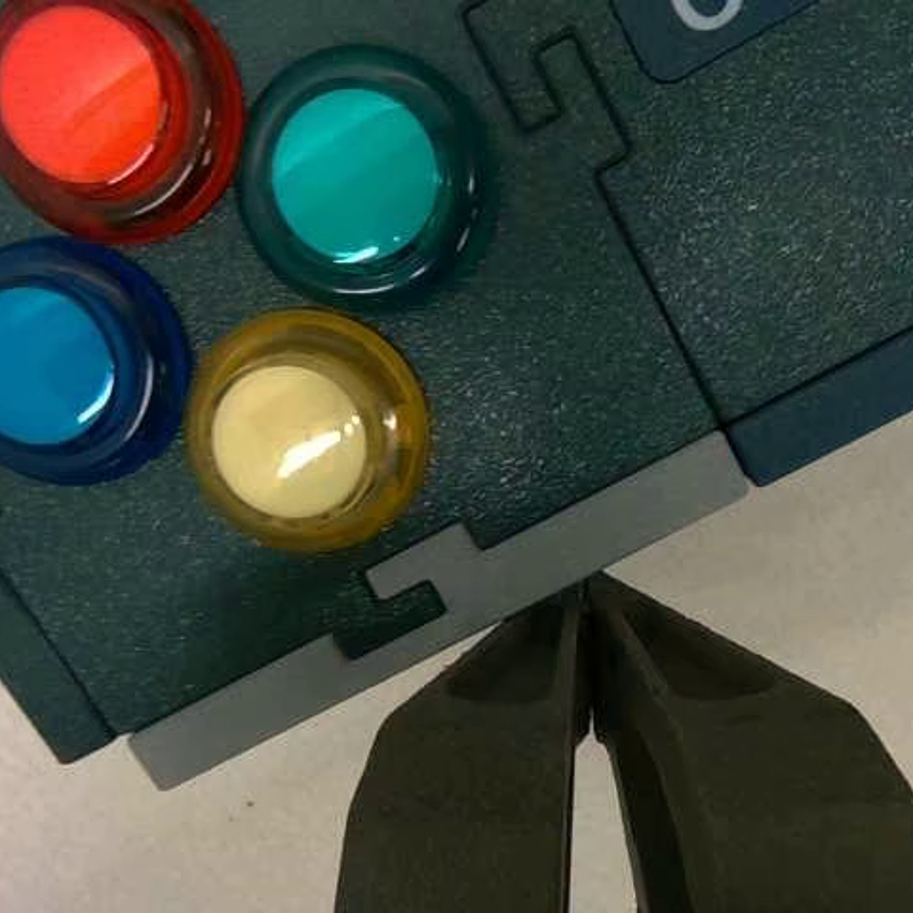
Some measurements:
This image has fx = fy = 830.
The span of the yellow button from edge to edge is 3.2cm.
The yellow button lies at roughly 10.7cm from the camera.
